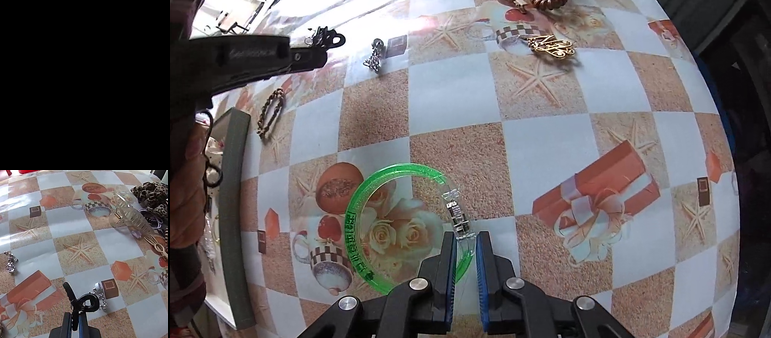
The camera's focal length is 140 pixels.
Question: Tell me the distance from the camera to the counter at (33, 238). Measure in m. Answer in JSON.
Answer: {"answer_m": 0.205}

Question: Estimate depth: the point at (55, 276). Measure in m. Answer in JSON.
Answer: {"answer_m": 0.180}

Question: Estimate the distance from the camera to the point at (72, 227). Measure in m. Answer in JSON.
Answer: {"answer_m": 0.224}

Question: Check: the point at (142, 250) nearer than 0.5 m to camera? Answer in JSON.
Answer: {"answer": true}

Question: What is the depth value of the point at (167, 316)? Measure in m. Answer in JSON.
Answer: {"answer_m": 0.171}

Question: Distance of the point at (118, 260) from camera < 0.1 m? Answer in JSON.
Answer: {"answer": false}

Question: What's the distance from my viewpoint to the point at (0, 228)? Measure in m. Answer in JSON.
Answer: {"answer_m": 0.208}

